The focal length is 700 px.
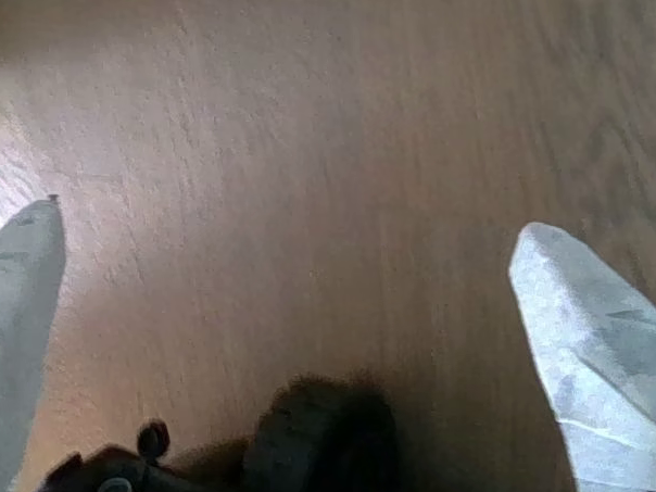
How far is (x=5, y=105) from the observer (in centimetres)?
70.1

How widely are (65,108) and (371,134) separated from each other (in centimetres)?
32.7

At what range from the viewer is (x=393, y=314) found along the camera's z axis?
0.552m

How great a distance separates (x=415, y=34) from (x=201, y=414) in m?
0.461

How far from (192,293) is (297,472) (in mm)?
244

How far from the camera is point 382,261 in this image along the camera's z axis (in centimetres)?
53.9

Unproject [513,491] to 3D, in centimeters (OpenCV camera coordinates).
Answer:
(14.0, 18.9, 55.8)

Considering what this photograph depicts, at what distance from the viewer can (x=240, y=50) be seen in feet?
1.734

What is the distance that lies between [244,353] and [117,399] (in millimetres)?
248

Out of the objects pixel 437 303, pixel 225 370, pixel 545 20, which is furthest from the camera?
pixel 225 370

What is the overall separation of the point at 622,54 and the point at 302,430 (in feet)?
0.997

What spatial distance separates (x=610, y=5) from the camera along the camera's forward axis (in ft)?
1.311

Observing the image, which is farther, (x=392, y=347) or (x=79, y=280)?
(x=79, y=280)

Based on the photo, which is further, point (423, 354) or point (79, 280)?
point (79, 280)

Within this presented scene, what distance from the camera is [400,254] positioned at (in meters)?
0.529

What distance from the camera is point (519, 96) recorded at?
1.449ft

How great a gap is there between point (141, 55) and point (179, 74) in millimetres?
43

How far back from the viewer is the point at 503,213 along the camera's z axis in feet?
1.562

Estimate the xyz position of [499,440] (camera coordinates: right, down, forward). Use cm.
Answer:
(12.7, 14.7, 54.8)

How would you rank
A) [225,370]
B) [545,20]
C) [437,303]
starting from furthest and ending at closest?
1. [225,370]
2. [437,303]
3. [545,20]

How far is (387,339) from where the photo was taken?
566 millimetres

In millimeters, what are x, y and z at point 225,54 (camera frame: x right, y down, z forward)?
(-80, -146, 537)

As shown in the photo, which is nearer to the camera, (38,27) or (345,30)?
(345,30)
